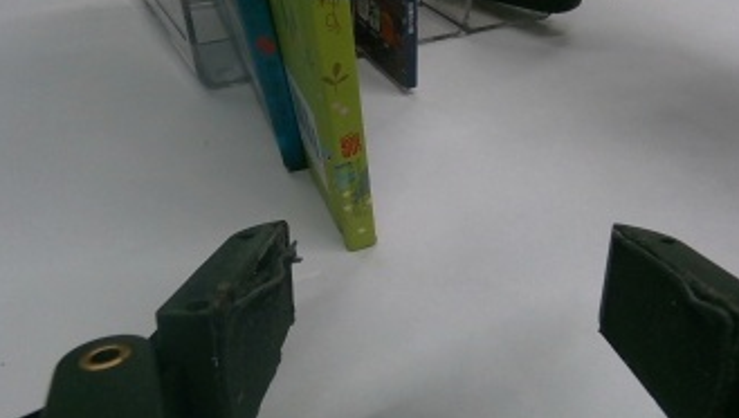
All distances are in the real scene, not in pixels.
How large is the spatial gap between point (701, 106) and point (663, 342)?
229 mm

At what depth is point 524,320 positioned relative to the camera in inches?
5.71

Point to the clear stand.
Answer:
(187,25)

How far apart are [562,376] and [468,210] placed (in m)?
0.07

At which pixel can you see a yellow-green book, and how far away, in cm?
(331, 104), 12.3 cm

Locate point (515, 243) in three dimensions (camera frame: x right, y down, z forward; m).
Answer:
(0.052, 0.012, 0.169)

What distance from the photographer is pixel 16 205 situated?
174mm

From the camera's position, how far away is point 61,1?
1.005 ft

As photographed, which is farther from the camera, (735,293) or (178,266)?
(178,266)

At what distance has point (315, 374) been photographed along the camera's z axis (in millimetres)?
130

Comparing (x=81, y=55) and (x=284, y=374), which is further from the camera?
(x=81, y=55)

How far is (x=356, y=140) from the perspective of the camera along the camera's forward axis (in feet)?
0.44

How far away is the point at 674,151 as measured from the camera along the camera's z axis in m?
0.22

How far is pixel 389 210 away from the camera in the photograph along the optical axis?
18.0 cm

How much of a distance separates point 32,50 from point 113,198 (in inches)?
5.32

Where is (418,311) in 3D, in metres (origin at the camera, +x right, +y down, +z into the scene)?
(0.015, 0.031, 0.146)

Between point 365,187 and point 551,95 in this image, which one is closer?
point 365,187

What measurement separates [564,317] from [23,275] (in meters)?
0.17

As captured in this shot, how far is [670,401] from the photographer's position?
75 millimetres
